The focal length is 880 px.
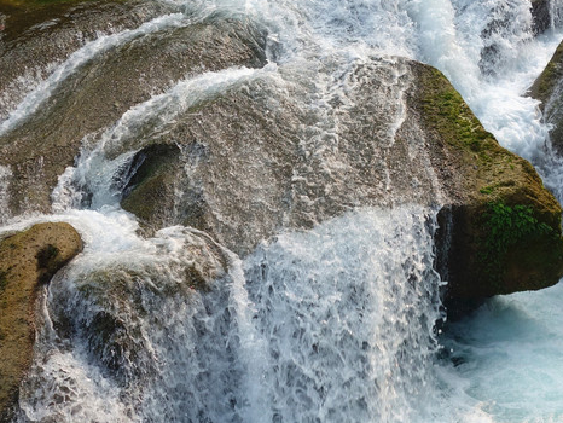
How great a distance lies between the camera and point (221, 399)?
615 cm

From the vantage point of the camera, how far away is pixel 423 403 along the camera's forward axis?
6.36 meters

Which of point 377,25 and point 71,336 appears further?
point 377,25

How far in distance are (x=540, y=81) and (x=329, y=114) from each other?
2.62 meters

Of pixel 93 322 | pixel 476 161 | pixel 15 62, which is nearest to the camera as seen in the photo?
pixel 93 322

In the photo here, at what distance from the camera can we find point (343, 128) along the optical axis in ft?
23.0

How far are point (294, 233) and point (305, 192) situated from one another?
1.32 ft

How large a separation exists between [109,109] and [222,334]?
242 centimetres

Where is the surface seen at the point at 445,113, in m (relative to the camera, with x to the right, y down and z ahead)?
(1.34, -0.81, 7.15)

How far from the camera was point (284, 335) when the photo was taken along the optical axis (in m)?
6.11

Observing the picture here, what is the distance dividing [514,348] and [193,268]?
266cm

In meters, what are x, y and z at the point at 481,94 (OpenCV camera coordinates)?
(1.99, -1.16, 8.67)

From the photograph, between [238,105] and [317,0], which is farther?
[317,0]

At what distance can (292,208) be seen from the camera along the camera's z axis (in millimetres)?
6464

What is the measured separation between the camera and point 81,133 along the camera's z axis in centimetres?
722

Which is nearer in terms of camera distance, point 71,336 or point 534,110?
point 71,336

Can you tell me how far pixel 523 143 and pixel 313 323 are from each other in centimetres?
309

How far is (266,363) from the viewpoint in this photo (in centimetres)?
609

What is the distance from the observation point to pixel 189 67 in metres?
7.96

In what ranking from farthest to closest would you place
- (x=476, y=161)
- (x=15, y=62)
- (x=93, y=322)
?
(x=15, y=62) > (x=476, y=161) > (x=93, y=322)

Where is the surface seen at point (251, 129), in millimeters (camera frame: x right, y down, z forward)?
(-227, -644, 7013)

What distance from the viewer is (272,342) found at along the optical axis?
6.11 metres

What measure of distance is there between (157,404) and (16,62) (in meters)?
3.81
